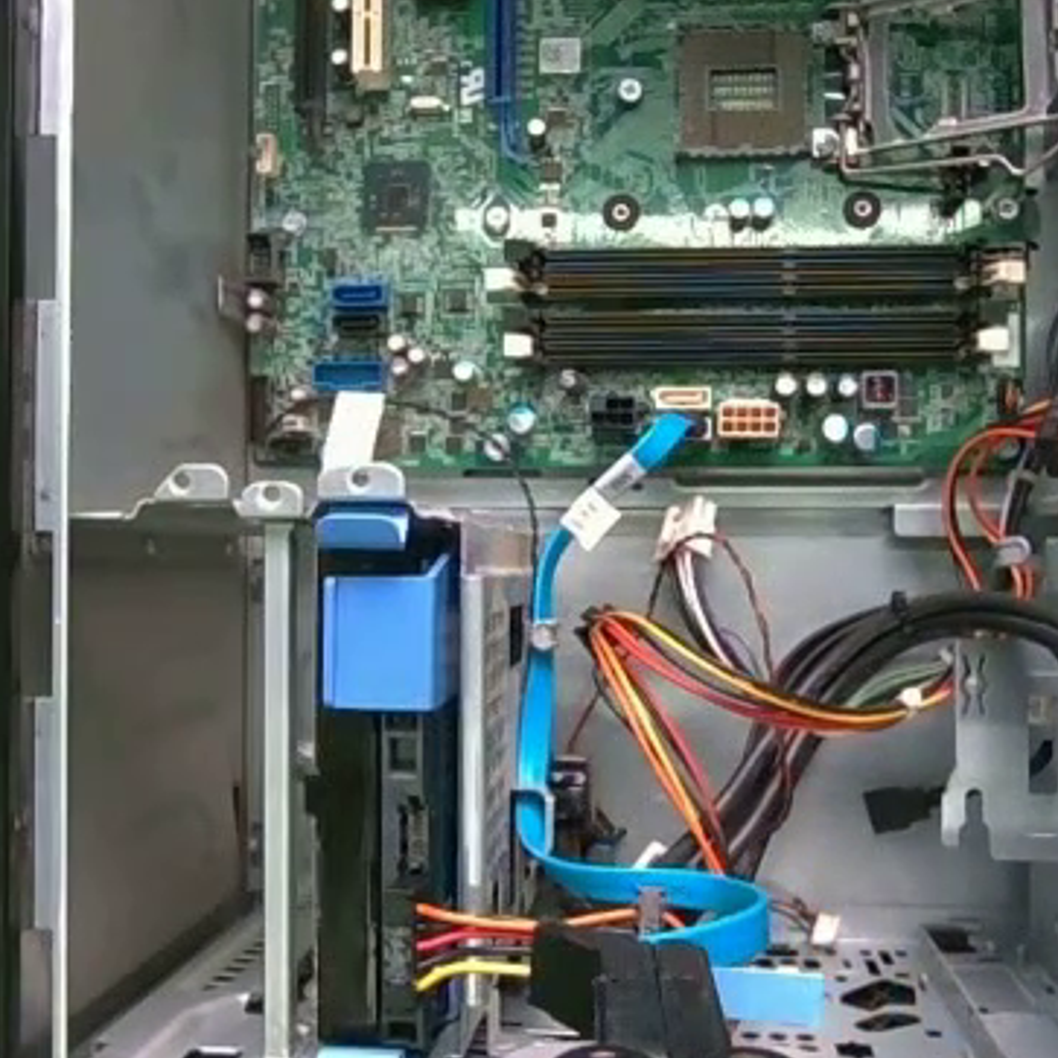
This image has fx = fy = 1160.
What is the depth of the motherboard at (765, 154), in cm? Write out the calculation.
Actual size ≈ 24.5 cm
Edge pixels: (252, 154), (1050, 154)
Size in pixels = 1050 − 252 = 798 px
Distance = focal length × actual size ÷ size in pixels = 1160 × 24.5 ÷ 798 = 35.6 cm
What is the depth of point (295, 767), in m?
0.233
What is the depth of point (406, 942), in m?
0.224
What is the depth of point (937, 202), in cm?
35.4
